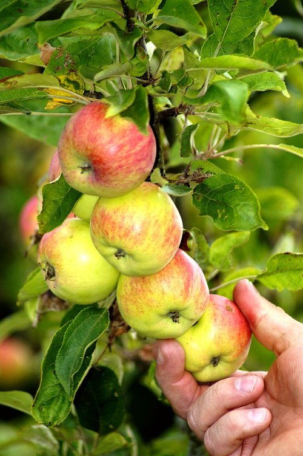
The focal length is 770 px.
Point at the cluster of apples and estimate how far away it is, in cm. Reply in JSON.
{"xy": [134, 245], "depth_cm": 53.0}
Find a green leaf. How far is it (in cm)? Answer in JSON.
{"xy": [49, 381], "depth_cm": 56.2}
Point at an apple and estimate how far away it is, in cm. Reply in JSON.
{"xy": [105, 152], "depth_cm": 50.2}
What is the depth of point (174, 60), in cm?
67.5
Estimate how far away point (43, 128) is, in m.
0.77
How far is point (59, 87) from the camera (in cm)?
53.1
